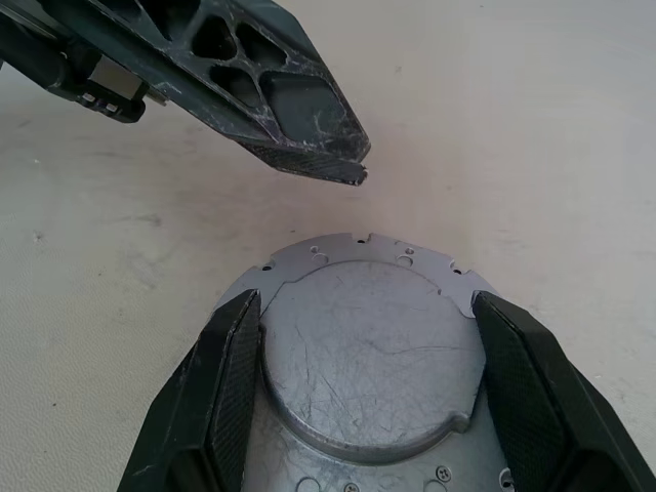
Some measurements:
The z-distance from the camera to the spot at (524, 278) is 5.6 inches.
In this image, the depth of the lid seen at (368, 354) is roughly 3.8 inches.
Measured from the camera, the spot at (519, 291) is 5.5 inches away.
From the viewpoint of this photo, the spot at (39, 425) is 4.4 inches away.
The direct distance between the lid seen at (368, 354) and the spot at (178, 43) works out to 3.1 inches.
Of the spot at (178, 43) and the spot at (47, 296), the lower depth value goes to the spot at (178, 43).
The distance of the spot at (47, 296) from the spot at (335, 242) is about 4.0 inches.
